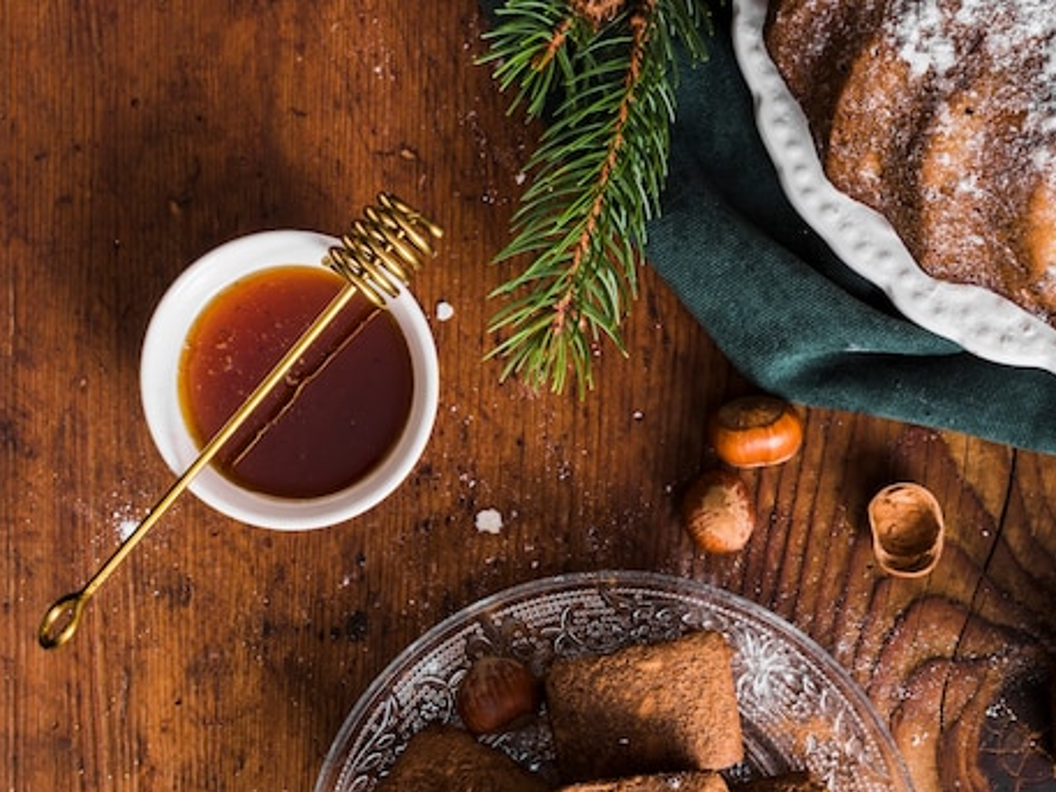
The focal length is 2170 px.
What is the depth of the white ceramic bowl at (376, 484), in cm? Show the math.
Edge pixels: (138, 381), (440, 381)
Actual span ≈ 7.6 cm
Span in the image = 440 - 138 = 302 px
Distance = focal length * actual span / span in the image = 2170 * 7.6 / 302 = 54.6 cm
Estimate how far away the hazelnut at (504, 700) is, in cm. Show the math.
Edge pixels: (456, 695), (541, 695)
Actual span ≈ 2.2 cm
Span in the image = 541 - 456 = 85 px
Distance = focal length * actual span / span in the image = 2170 * 2.2 / 85 = 56.2 cm
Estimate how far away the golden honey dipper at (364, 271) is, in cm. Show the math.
Edge pixels: (419, 210), (42, 647)
Actual span ≈ 14.1 cm
Span in the image = sqrt((419 - 42)^2 + (647 - 210)^2) = 577 px
Distance = focal length * actual span / span in the image = 2170 * 14.1 / 577 = 53.0 cm
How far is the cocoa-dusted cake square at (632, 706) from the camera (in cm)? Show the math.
Edge pixels: (546, 708), (740, 709)
Actual span ≈ 5.0 cm
Span in the image = sqrt((740 - 546)^2 + (709 - 708)^2) = 194 px
Distance = focal length * actual span / span in the image = 2170 * 5.0 / 194 = 55.9 cm
